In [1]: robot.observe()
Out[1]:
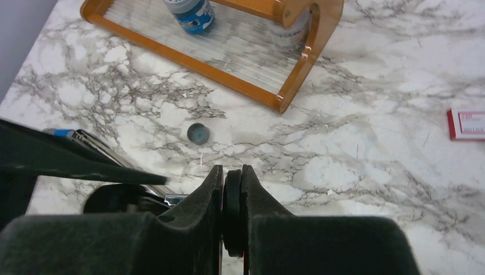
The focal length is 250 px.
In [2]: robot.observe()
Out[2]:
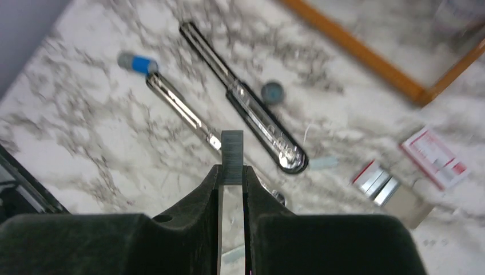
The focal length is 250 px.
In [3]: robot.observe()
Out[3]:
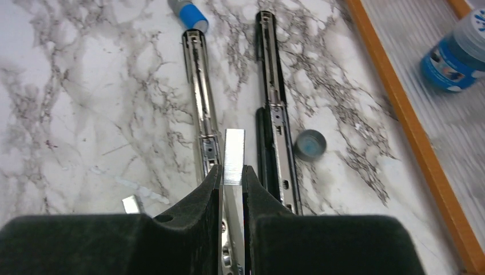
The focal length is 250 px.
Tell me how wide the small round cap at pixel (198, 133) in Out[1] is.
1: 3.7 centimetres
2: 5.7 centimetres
1
